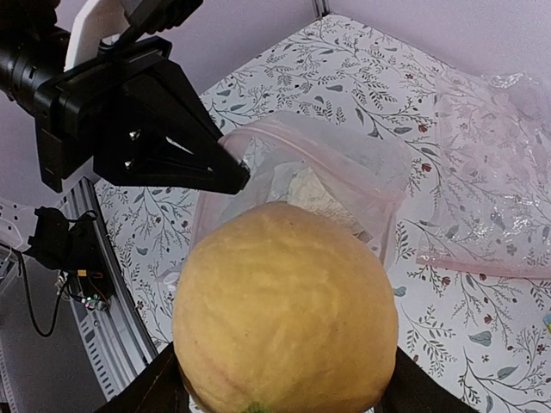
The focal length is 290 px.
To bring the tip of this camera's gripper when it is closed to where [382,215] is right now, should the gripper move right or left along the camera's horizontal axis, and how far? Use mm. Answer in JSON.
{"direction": "right", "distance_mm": 51}

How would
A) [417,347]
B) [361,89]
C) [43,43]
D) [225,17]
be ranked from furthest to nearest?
[225,17] → [361,89] → [417,347] → [43,43]

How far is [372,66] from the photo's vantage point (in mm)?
501

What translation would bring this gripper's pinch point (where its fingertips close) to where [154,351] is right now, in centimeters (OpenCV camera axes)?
(-18.1, 16.3, 27.7)

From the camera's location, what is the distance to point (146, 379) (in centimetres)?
6.6

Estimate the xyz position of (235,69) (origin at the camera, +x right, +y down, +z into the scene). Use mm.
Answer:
(-100, -328, 654)

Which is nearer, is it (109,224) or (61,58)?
(61,58)

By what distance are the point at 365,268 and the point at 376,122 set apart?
42.2cm

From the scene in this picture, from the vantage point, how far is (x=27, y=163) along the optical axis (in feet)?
1.558

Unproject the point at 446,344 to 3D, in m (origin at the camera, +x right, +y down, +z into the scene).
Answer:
(0.203, 0.167, 0.283)

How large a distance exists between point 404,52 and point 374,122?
0.684 ft

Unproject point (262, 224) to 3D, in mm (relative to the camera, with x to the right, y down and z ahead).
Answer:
(-4, 5, 80)

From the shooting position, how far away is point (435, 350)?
285 millimetres

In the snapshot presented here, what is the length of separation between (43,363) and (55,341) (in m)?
0.070

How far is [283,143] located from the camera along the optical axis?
0.447 feet

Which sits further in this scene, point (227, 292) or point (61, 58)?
point (61, 58)

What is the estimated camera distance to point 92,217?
512 millimetres

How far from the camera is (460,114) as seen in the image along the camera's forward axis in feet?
1.342

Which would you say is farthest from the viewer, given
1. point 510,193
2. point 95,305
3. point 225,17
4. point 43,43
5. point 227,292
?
point 225,17

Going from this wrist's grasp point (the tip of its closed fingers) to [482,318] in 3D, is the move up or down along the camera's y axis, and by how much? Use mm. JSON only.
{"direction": "down", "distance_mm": 88}

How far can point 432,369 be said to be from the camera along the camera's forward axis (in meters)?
0.275

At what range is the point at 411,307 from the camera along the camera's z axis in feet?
1.036

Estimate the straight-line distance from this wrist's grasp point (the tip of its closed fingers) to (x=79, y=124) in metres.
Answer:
0.121

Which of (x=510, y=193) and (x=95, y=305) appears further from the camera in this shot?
(x=95, y=305)

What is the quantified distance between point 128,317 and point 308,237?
445 millimetres

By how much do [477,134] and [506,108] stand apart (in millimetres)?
82

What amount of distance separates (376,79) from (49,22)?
504mm
